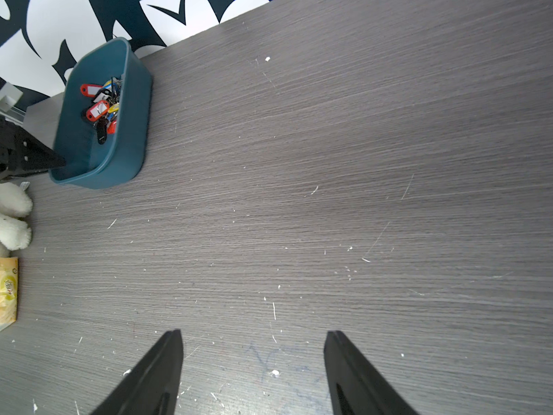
1. What's the distance to the spot at (133, 56) from the camera position? Answer in mm. Digits only.
392
2. Now determine: the spot at (197, 214) or the spot at (264, 342), which is farther from the camera?
spot at (197, 214)
3. Tell me the distance from the camera to the spot at (347, 197). Answer in mm. Digits only.
266
4. the depth at the spot at (102, 288)? Answer in mm. Digits only.
367
5. So is the spot at (241, 248) further from the camera than 700 millimeters, would you say?
no
6. Depth of the spot at (425, 32) from the viewer? Answer in mm. Digits only.
286
